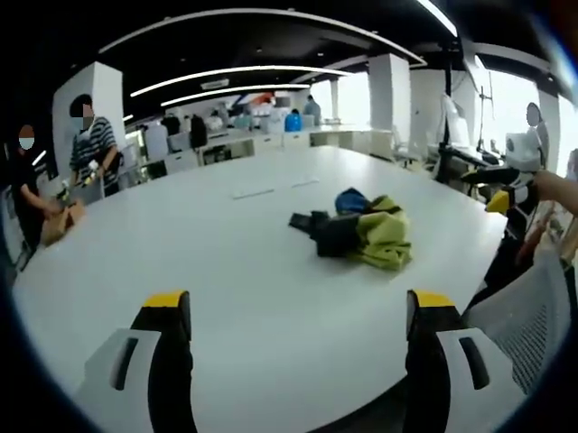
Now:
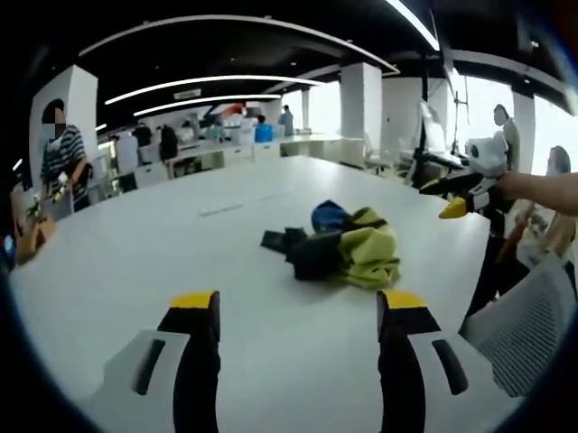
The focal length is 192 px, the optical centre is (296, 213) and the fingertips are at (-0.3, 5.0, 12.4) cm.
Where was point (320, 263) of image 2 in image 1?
[340, 242]
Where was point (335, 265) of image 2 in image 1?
[353, 245]
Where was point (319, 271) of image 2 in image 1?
[338, 248]
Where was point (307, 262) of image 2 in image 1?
[328, 241]
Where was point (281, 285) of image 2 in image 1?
[304, 262]
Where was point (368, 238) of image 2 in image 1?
[383, 222]
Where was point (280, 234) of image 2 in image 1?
[306, 217]
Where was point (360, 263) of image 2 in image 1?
[374, 244]
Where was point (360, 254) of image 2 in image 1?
[375, 236]
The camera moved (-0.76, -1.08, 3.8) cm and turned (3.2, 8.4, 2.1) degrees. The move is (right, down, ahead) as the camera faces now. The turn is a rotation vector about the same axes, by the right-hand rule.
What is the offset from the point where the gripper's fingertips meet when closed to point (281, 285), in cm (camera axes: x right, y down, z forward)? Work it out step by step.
Match in image 1: (304, 262)
Lens distortion: too large to triangulate
Estimated depth ~ 28.0 cm
Right of the camera ~ -2.4 cm
Down from the camera ~ 11.1 cm
From the fingertips = (right, down, depth) - fingertips = (-2.4, 11.1, 28.0) - (-0.3, 5.0, 12.4) = (-2.1, 6.1, 15.6) cm
If I closed now, would that point be between the fingertips? no
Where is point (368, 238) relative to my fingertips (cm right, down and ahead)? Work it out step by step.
Match in image 1: (383, 222)
Lens distortion: too large to triangulate
Estimated depth ~ 26.2 cm
Right of the camera ~ 10.4 cm
Down from the camera ~ 3.6 cm
From the fingertips = (right, down, depth) - fingertips = (10.4, 3.6, 26.2) - (-0.3, 5.0, 12.4) = (10.7, -1.4, 13.8) cm
If I closed now, would that point be between the fingertips? no
